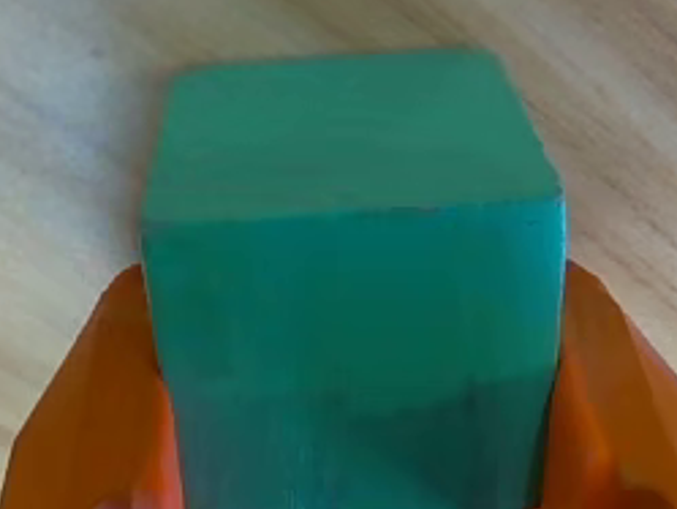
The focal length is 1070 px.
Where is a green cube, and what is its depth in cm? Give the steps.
Location: (352, 213)
Endpoints: (151, 301), (560, 276)
Apparent size = sqrt((560 - 151)^2 + (301 - 276)^2) = 410 px
Physical size: about 4.0 cm
Distance from the camera = focal length * physical size / apparent size = 1070 * 4.0 / 410 = 10.4 cm
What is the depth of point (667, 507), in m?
0.094
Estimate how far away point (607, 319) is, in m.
0.118
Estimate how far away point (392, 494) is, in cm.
11.9
